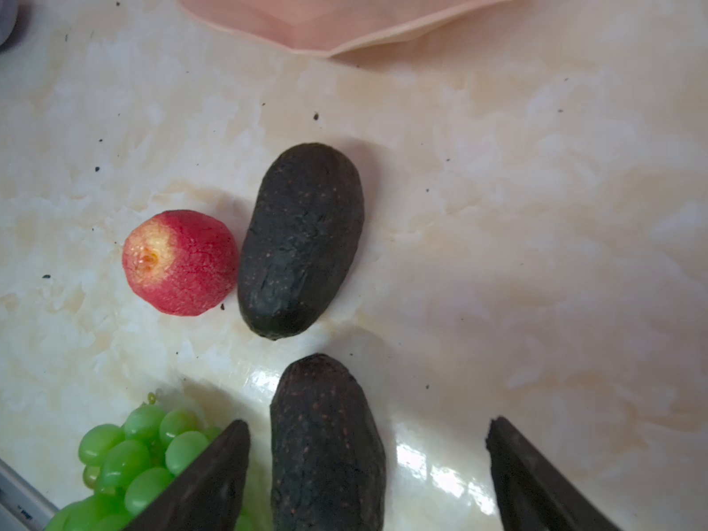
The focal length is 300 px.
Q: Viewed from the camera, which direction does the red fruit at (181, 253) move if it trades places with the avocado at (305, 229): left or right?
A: right
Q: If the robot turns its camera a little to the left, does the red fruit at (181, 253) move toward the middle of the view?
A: yes
